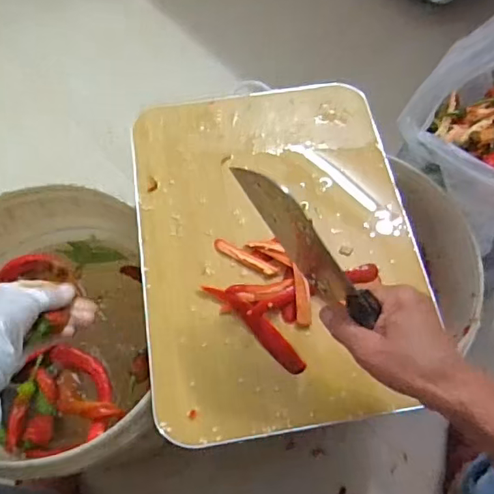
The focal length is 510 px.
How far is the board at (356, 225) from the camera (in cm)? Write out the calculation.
Endpoints: (290, 87), (290, 432)
Real span ≈ 37.4 cm
Apparent span = 432 - 87 = 345 px
Depth = focal length * real span / apparent span = 510 * 37.4 / 345 = 55.3 cm
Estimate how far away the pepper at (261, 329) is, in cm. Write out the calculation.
Endpoints: (230, 293), (299, 373)
Real span ≈ 10.4 cm
Apparent span = sqrt((299 - 230)^2 + (373 - 293)^2) = 106 px
Depth = focal length * real span / apparent span = 510 * 10.4 / 106 = 50.0 cm
